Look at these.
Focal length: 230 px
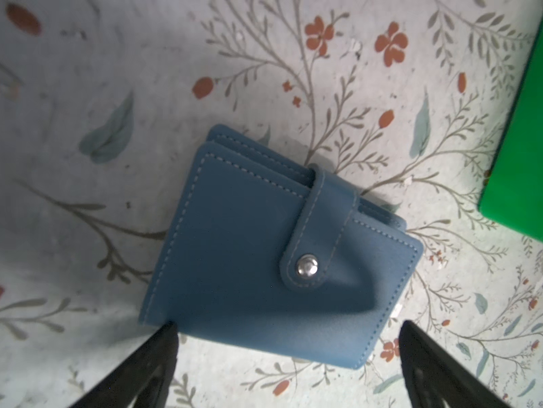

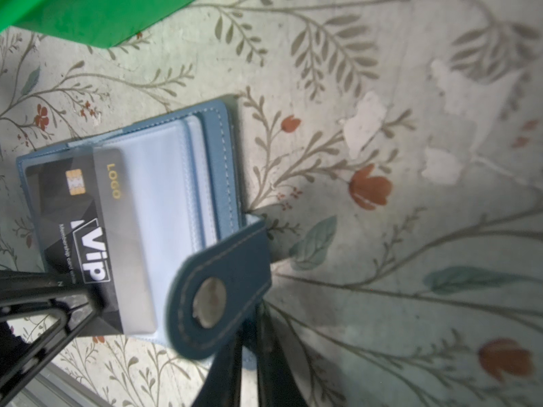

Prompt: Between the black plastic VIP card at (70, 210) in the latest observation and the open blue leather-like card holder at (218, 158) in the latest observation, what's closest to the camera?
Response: open blue leather-like card holder

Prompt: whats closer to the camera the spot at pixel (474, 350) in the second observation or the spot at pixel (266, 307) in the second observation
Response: spot at pixel (474, 350) in the second observation

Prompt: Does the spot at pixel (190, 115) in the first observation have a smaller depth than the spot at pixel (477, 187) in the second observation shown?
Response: No

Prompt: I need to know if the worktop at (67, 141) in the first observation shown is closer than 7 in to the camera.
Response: Yes

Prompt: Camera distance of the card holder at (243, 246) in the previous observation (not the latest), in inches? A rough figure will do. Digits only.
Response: 3

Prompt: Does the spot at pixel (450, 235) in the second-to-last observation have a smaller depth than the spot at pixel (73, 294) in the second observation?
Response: No

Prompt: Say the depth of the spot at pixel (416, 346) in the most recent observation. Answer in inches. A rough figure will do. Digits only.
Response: 3

